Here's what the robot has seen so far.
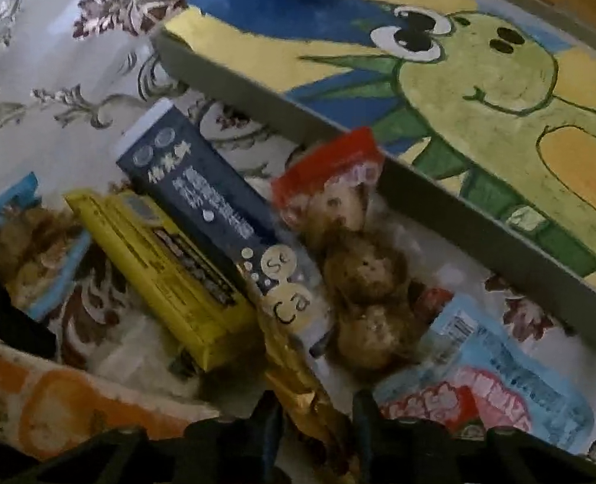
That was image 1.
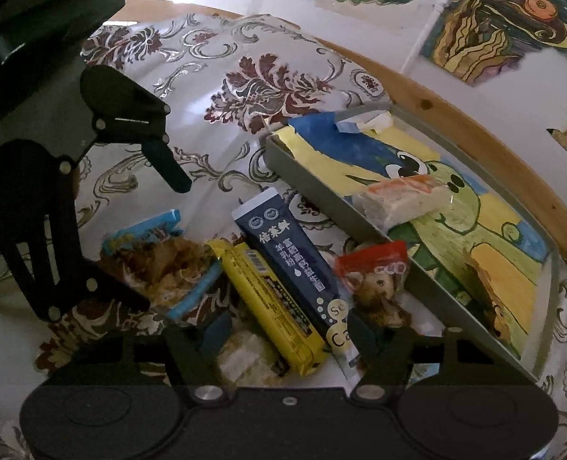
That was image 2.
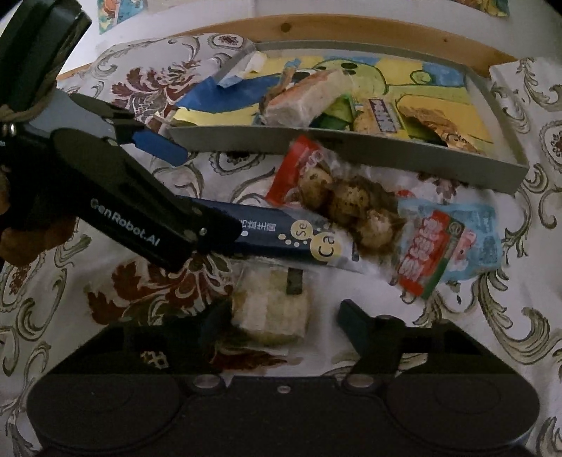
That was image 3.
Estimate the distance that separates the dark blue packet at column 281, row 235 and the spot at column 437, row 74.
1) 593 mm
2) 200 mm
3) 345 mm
3)
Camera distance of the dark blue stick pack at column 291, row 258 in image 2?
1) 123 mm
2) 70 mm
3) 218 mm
3)
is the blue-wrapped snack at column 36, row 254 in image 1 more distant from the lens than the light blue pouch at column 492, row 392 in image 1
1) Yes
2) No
1)
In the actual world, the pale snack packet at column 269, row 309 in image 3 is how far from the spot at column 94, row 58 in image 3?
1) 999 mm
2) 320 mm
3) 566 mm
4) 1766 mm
1)
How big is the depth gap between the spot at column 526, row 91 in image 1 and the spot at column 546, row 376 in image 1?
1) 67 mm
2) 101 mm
2)
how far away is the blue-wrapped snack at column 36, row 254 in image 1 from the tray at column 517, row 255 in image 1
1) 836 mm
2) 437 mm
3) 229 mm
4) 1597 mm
3)
